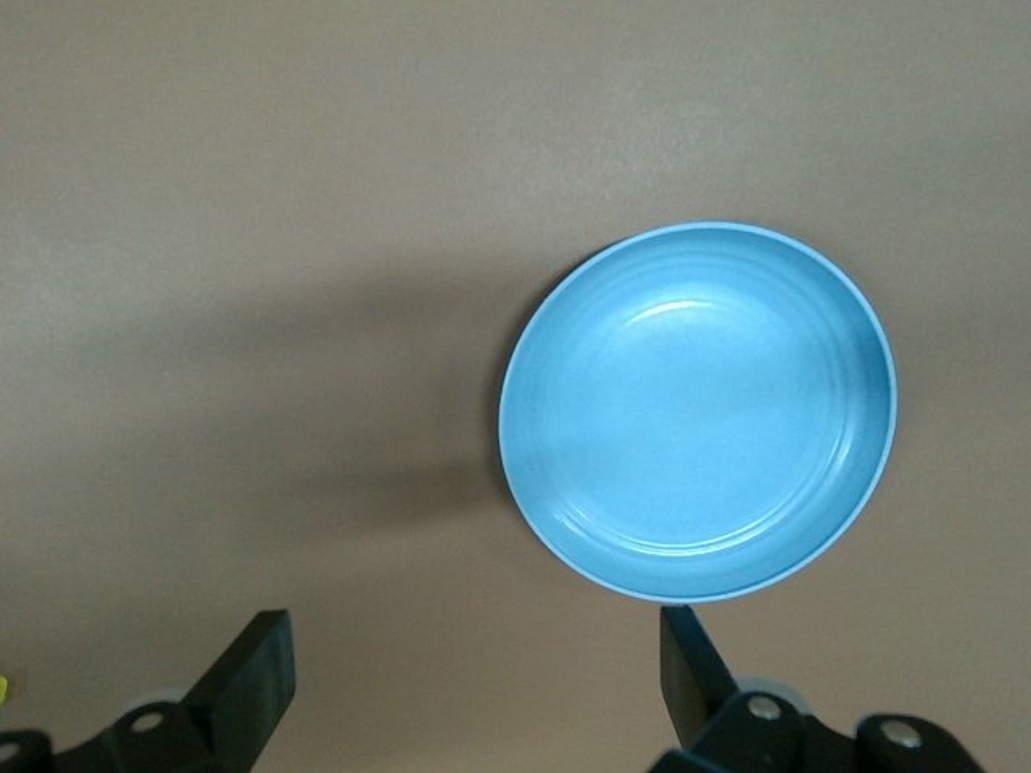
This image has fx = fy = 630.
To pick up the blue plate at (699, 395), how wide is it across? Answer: about 19.5cm
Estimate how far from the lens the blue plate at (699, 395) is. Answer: about 32.7cm
